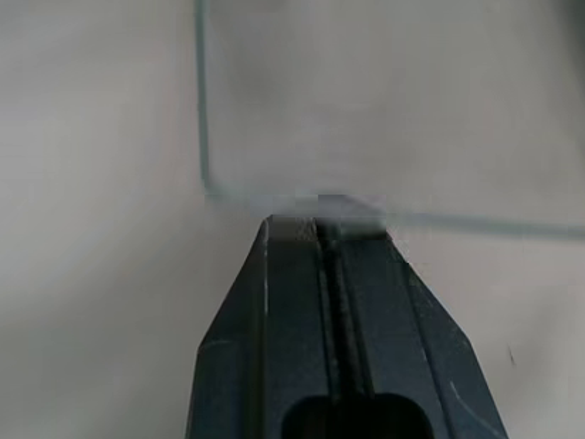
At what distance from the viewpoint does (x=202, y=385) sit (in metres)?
0.062

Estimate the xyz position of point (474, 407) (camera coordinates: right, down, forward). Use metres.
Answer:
(0.019, 0.020, 0.061)

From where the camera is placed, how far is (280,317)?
0.067 m

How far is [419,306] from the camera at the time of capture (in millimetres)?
70

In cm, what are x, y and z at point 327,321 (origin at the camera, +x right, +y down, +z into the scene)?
(0.4, 1.2, 6.8)

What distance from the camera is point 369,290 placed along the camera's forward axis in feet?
0.229

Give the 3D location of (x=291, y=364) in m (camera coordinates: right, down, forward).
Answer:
(0.000, 0.016, 0.062)

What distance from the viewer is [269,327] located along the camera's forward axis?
0.066 meters

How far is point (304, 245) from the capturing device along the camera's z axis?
77mm

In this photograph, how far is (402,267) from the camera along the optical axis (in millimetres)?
75

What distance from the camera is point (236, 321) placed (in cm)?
6.8

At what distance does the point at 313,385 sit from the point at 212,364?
0.011 meters

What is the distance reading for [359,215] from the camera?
0.270 feet
